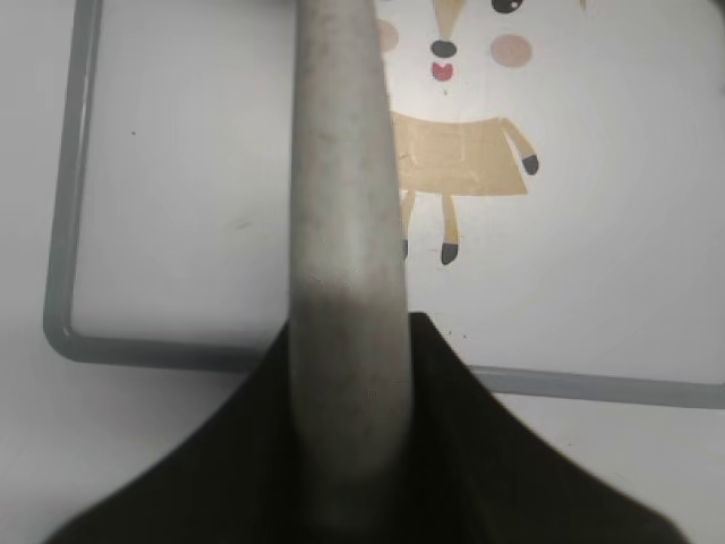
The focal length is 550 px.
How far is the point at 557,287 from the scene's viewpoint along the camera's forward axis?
0.572 feet

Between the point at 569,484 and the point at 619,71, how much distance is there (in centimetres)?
14.6

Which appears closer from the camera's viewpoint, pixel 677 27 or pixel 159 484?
pixel 159 484

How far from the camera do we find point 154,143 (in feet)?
0.557

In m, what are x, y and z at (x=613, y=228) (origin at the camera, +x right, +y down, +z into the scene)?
(0.077, -0.007, 0.174)

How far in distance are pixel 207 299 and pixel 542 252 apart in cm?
10.5

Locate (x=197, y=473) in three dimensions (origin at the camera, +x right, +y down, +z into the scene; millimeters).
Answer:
(-20, 27, 68)

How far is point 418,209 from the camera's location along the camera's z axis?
172mm

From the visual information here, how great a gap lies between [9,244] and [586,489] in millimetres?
175

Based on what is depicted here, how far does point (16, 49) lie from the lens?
171 mm

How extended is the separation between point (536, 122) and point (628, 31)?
4.0 cm

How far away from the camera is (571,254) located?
0.174 metres

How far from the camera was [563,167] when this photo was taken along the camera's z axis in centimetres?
17.3

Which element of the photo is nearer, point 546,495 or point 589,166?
point 546,495

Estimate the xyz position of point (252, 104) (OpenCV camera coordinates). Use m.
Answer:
(-0.034, -0.045, 0.170)

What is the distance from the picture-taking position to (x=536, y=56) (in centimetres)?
17.2

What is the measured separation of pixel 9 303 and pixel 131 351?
41 mm

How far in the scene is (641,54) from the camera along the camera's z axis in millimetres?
173

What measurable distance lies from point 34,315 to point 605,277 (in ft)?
0.584

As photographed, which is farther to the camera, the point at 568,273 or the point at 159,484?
the point at 568,273

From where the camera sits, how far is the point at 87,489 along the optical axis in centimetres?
17.6
